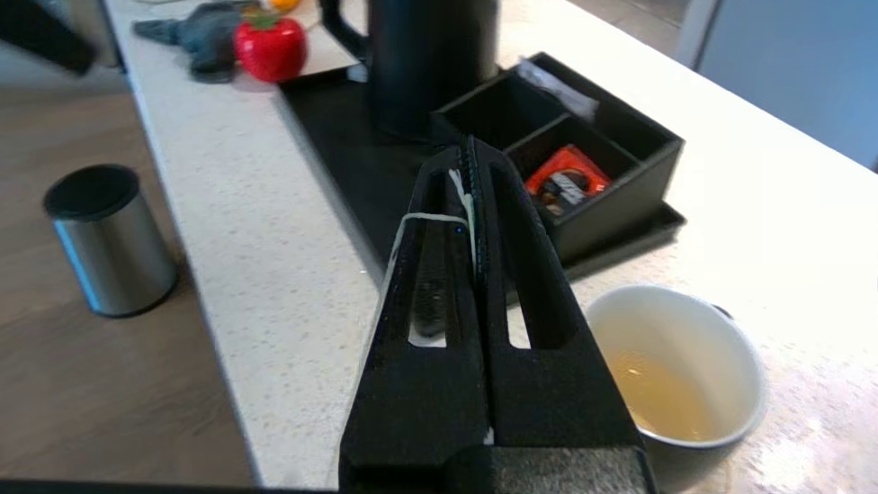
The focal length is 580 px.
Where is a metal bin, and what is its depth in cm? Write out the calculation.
Position in the image: (106, 238)
Edges: (80, 168), (145, 311)
Size in the image = sqrt((145 - 80)**2 + (311 - 168)**2) = 157 px
Physical size ~ 39.2 cm
Depth = focal length * physical size / size in the image = 580 * 39.2 / 157 = 144.8 cm
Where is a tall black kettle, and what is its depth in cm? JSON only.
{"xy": [430, 13], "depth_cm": 50.3}
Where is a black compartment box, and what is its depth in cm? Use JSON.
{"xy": [560, 167], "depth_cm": 46.7}
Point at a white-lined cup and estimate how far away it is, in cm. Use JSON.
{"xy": [680, 367], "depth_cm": 31.2}
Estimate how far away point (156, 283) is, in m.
1.472
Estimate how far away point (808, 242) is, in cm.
47.2
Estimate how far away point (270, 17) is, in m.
0.664
